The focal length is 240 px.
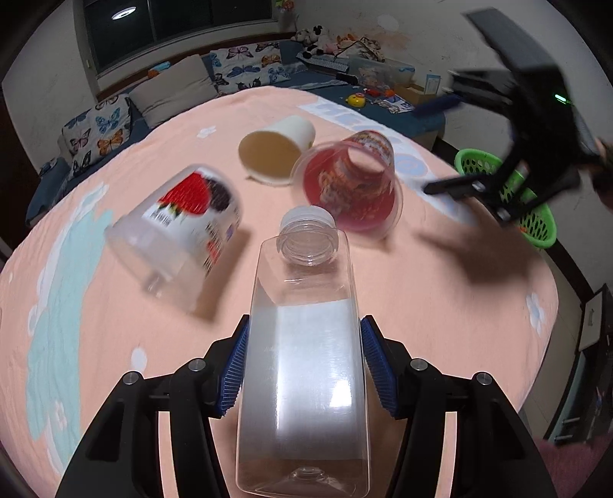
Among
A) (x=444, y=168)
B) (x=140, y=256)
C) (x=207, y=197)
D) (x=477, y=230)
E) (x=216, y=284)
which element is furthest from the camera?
(x=444, y=168)

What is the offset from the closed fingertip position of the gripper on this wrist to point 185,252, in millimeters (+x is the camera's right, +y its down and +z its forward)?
(-73, -39, 0)

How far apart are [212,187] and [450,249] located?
0.706 feet

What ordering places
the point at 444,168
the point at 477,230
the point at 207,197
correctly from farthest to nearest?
the point at 444,168, the point at 477,230, the point at 207,197

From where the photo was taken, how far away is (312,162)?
17.8 cm

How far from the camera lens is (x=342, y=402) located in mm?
77

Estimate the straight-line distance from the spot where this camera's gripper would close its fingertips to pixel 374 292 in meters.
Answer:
0.07

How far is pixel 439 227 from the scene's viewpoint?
0.21m

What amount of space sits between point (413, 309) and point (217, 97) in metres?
1.91

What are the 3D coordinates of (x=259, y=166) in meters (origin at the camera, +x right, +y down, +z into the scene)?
(-0.051, -0.102, 0.241)

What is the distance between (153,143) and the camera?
0.34 meters

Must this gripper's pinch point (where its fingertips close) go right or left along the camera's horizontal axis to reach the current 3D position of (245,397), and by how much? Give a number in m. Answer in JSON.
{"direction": "left", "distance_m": 0.024}

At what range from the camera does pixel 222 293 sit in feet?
0.58

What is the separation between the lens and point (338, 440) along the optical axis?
67 mm

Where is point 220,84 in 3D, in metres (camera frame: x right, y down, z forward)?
(-0.655, -1.332, 1.339)

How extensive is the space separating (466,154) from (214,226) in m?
0.50

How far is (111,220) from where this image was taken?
0.23 metres

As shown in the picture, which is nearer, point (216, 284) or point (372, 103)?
point (216, 284)

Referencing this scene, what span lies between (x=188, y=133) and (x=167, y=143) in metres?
0.04

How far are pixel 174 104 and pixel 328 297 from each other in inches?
72.25

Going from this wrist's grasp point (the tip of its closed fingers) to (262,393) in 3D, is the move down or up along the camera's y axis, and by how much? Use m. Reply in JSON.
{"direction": "down", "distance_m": 0.019}

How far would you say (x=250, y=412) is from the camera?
7.7 centimetres

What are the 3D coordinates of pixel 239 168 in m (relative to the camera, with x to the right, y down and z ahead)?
(-0.082, -0.113, 0.267)

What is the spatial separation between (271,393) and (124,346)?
0.536 ft

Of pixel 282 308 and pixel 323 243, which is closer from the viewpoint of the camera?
pixel 282 308

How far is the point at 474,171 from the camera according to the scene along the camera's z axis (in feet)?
1.36
